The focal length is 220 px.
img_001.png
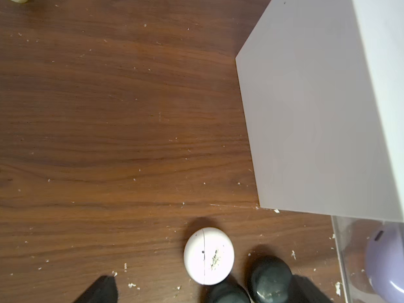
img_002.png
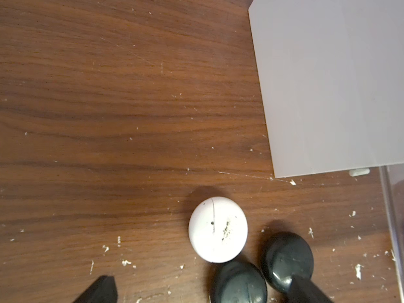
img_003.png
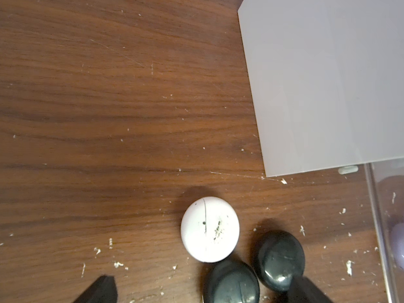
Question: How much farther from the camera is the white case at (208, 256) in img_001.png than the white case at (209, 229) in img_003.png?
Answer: 30 mm

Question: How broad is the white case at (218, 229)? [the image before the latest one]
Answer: 48 mm

